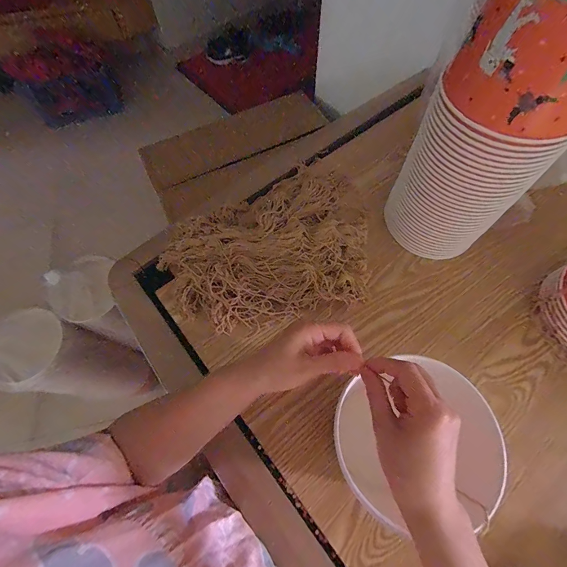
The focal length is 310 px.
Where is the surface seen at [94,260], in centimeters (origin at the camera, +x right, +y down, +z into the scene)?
(-39.2, -4.8, 64.6)

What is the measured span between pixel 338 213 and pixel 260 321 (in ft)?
0.768

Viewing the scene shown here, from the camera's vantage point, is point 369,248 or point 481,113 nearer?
point 481,113

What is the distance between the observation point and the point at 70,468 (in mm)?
270

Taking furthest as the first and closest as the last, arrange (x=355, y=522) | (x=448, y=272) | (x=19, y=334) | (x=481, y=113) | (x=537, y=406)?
(x=19, y=334) > (x=448, y=272) > (x=537, y=406) > (x=355, y=522) > (x=481, y=113)

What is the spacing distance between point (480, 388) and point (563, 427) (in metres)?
0.114

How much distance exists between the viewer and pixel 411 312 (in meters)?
0.500

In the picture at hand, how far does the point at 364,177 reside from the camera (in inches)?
24.23

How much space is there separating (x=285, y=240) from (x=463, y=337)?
31.4 centimetres

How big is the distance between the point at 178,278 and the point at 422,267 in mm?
410

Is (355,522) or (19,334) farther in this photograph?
(19,334)

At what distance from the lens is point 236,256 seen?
481 mm

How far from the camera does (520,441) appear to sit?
1.392 ft

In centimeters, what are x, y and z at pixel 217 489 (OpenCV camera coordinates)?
(-9.2, 28.5, 43.1)

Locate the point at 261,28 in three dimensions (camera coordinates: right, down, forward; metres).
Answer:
(-0.032, -0.365, 0.448)

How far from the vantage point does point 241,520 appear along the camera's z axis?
1.302 feet

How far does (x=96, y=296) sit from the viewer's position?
68.7 cm

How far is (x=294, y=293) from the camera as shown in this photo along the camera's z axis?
0.484 metres

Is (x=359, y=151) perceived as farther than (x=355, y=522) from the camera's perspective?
Yes

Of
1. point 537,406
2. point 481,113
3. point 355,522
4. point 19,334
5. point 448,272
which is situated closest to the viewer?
point 481,113

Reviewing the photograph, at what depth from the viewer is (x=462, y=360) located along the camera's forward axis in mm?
468

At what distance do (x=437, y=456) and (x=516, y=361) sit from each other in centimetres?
32.7

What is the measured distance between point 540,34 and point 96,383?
0.930m
